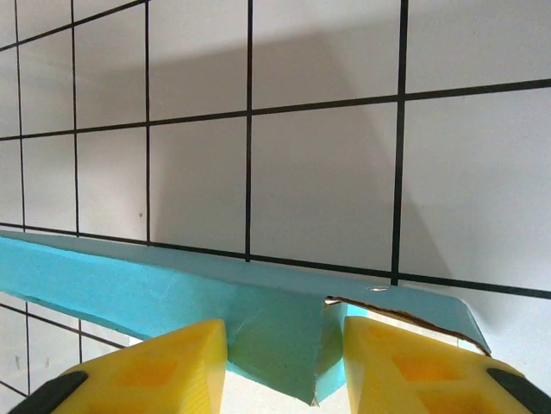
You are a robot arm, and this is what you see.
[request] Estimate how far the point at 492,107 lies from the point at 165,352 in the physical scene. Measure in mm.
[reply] About 182 millimetres apart.
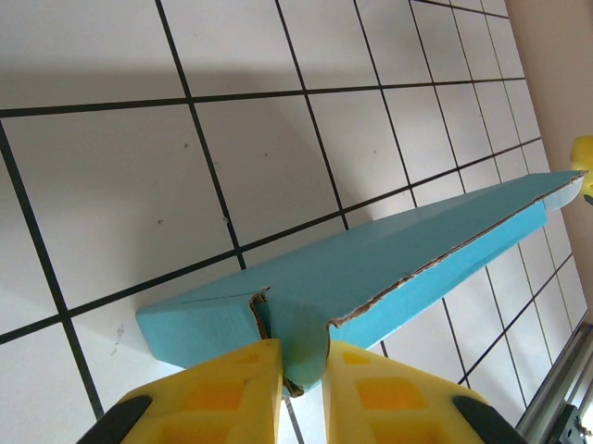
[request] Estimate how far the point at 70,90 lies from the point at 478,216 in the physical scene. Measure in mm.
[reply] About 210 millimetres apart.
